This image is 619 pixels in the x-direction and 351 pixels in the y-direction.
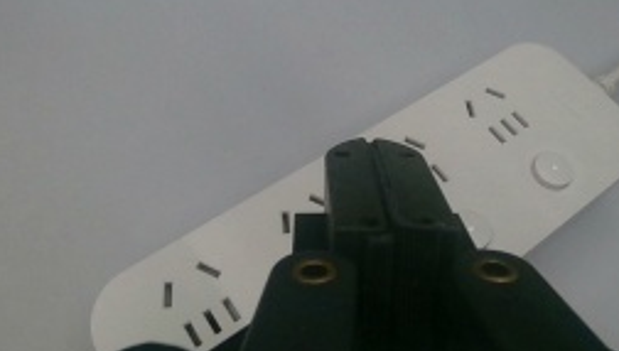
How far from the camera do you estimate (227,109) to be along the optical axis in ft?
0.758

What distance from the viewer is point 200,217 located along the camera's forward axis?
20.7cm

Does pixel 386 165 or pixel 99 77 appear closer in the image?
pixel 386 165

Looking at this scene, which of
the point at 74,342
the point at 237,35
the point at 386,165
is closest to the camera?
the point at 386,165

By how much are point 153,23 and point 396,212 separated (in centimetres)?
20.5

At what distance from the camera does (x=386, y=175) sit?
94 mm

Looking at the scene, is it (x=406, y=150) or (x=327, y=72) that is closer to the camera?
(x=406, y=150)

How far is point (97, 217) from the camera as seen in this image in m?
0.203

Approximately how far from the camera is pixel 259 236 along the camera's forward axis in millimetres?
171

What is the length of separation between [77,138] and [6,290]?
0.064m

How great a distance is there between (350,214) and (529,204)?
123 mm

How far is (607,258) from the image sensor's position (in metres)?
0.213

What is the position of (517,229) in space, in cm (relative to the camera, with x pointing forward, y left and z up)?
(17.9, -6.9, -1.8)

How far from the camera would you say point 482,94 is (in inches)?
8.03

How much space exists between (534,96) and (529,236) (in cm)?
5.9

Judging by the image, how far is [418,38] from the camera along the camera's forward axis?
259 millimetres

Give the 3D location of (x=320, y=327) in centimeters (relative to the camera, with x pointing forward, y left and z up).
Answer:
(6.2, -0.1, -1.7)

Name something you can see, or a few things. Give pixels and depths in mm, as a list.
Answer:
- round button [553,170]: 189 mm
